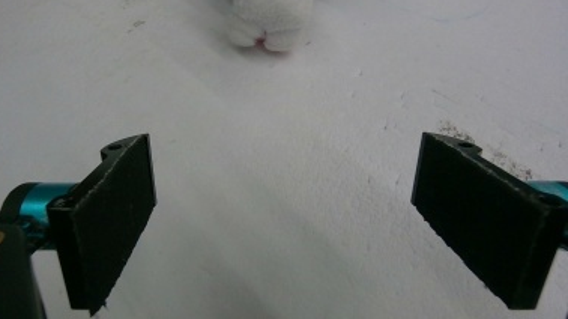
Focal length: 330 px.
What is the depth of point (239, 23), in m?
0.198
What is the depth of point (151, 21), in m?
0.243
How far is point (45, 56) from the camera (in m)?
0.226
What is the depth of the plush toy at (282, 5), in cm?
19.2
